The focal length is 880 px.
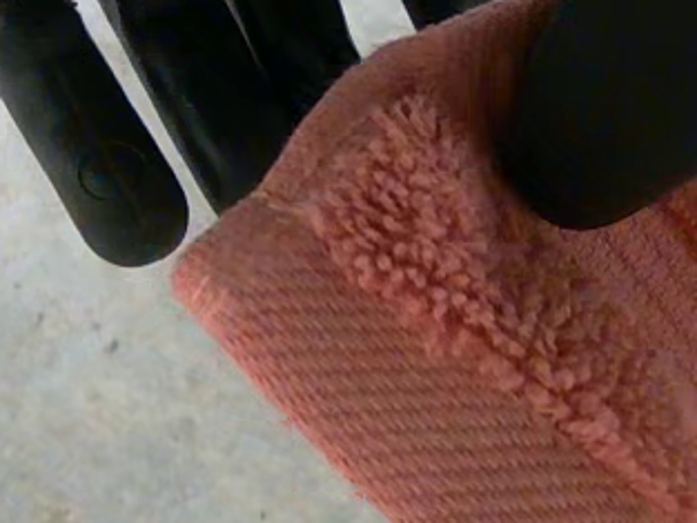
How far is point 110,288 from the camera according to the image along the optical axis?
68.5cm

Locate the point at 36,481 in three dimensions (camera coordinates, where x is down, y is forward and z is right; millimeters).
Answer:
(159, 634, -224)

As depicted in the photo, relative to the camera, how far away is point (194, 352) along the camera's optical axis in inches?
26.60

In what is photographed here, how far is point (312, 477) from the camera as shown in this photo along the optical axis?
2.147ft

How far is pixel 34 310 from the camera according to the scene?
2.209 feet

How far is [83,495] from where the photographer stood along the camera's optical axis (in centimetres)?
63.5

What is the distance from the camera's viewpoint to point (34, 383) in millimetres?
656

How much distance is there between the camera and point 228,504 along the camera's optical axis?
2.109 feet

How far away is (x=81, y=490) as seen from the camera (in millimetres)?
636

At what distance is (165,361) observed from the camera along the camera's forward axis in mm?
671
